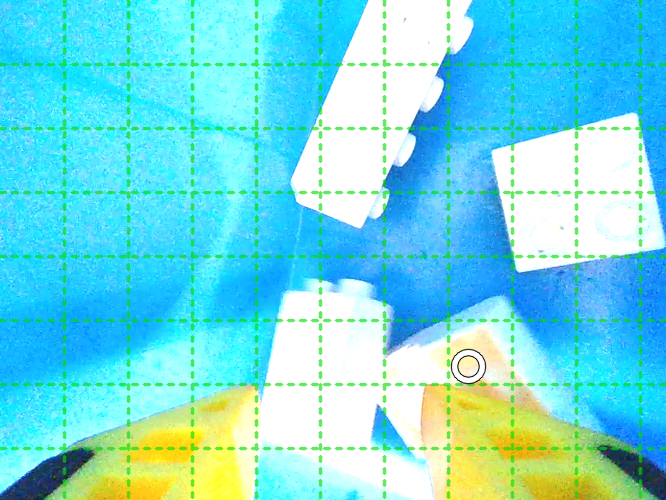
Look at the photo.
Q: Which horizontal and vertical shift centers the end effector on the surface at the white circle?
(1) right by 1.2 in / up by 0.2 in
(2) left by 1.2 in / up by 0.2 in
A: 1
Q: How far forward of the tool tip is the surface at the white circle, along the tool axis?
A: 0.3 in
